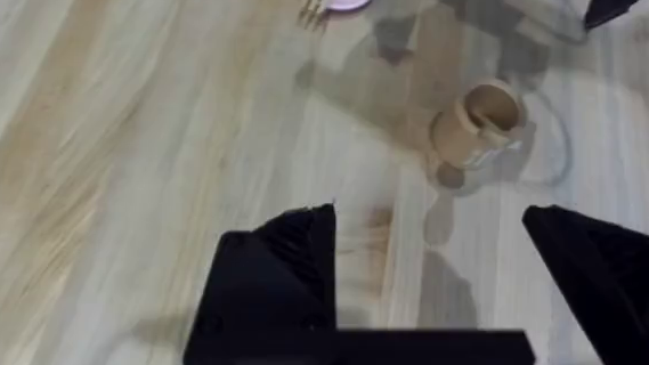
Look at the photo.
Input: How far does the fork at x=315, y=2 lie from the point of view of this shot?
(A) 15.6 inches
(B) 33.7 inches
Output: (A)
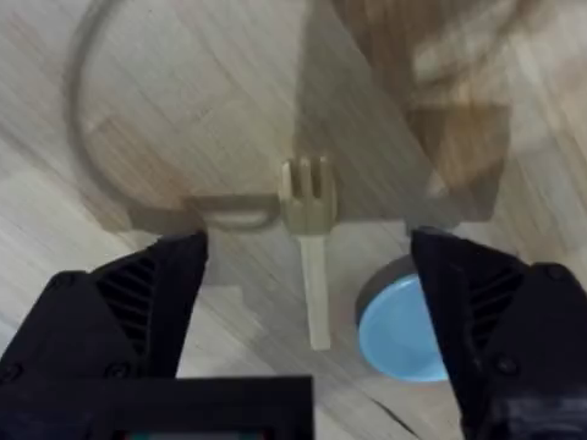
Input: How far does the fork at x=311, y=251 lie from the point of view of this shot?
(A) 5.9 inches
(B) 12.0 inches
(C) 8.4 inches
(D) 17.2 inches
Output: (C)
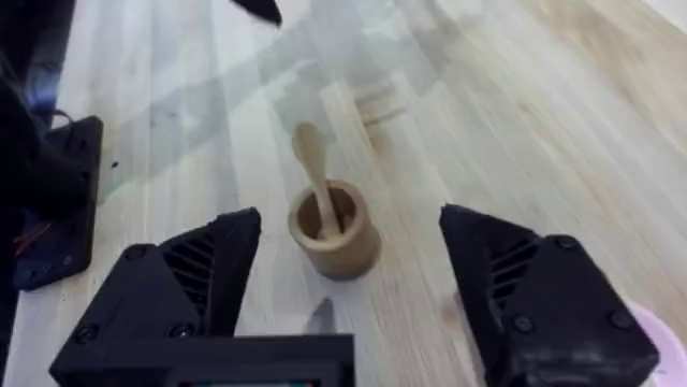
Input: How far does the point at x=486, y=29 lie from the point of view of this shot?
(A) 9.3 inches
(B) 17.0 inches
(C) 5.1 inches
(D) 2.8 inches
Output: (B)
